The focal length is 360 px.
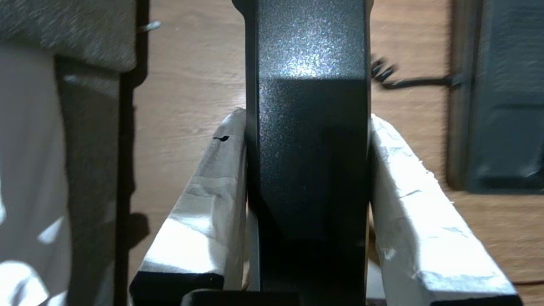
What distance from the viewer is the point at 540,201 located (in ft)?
0.932

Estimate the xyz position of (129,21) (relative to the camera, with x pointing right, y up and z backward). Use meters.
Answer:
(-0.278, 0.258, -0.693)

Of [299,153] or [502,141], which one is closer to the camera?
[299,153]

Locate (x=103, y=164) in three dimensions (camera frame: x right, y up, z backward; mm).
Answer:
(-321, -22, -688)

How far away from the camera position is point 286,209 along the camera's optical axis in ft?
0.293

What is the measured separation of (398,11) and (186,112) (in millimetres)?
663

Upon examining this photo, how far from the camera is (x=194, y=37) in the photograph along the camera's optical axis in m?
0.846

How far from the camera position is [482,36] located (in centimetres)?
23.2

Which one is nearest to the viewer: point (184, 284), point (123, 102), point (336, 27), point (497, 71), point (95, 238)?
point (184, 284)

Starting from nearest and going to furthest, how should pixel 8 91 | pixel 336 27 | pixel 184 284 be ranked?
1. pixel 184 284
2. pixel 336 27
3. pixel 8 91

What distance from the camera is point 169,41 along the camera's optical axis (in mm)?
845

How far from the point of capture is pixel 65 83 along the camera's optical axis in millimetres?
541

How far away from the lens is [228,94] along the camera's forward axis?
0.862 metres

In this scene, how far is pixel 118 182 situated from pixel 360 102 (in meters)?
0.883

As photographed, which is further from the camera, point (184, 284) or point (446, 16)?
point (446, 16)

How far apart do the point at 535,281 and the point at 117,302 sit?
0.778 metres

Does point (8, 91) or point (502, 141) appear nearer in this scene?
point (502, 141)

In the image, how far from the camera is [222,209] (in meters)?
0.071

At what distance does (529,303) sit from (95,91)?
664 millimetres

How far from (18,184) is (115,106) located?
0.310m

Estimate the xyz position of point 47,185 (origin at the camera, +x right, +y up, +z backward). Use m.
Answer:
(-0.306, -0.045, -0.492)

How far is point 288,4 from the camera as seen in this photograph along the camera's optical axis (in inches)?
3.35
